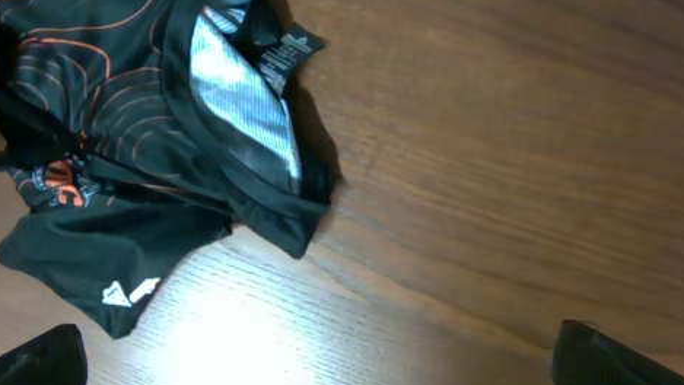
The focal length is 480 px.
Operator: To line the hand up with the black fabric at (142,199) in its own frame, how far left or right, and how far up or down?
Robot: You'd move 11.9 centimeters left and 7.0 centimeters down.
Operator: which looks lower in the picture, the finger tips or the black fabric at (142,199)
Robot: The finger tips are lower in the picture.
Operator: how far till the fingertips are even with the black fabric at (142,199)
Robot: I'd say 21.7 centimeters.
